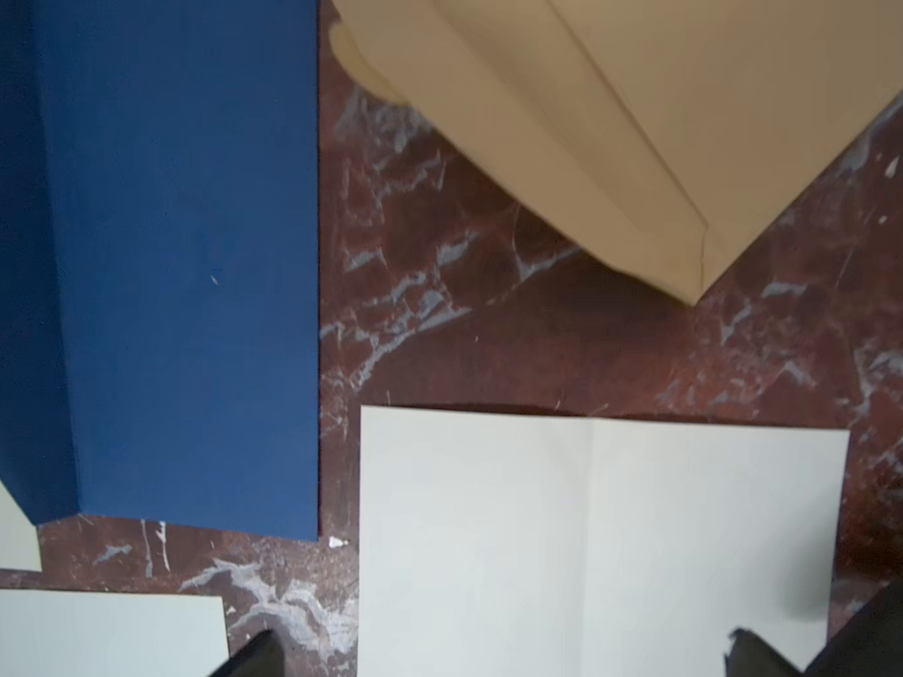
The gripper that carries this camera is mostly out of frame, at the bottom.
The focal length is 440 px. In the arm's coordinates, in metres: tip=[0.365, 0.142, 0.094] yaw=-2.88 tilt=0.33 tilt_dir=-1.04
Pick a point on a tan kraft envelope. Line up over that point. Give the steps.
Tan kraft envelope: pixel (655, 119)
Where the gripper would land: (524, 501)
Gap right in the image ≈ 0.043 m
Gap up in the image ≈ 0.130 m
Image right, in the arm's axes = (cos(yaw), sin(yaw)) = (cos(-2.88), sin(-2.88)) = (-0.966, -0.259)
Image up, in the arm's axes = (-sin(yaw), cos(yaw)) = (0.259, -0.966)
Move = gap right * image right + gap up * image up = 0.043 * (-0.966, -0.259) + 0.130 * (0.259, -0.966) = (-0.008, -0.137) m
Goal = tip + move = (0.365, 0.142) + (-0.008, -0.137) = (0.357, 0.005) m
Distance to move = sqrt((-0.008)^2 + (-0.137)^2) = 0.137 m
Lined up already (within 0.02 m)? 0.137 >= 0.02, so no
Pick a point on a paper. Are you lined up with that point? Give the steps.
Paper: pixel (571, 553)
Where the gripper would land: (524, 501)
Gap right in the image ≈ 0.020 m
Gap up in the image ≈ -0.020 m
Image right, in the arm's axes = (cos(yaw), sin(yaw)) = (cos(-2.88), sin(-2.88)) = (-0.966, -0.259)
Image up, in the arm's axes = (-sin(yaw), cos(yaw)) = (0.259, -0.966)
Move = gap right * image right + gap up * image up = 0.020 * (-0.966, -0.259) + (-0.020) * (0.259, -0.966) = (-0.025, 0.014) m
Goal = tip + move = (0.365, 0.142) + (-0.025, 0.014) = (0.340, 0.156) m
Distance to move = sqrt((-0.025)^2 + 0.014^2) = 0.029 m
Lined up (within 0.02 m)? 0.029 >= 0.02, so no
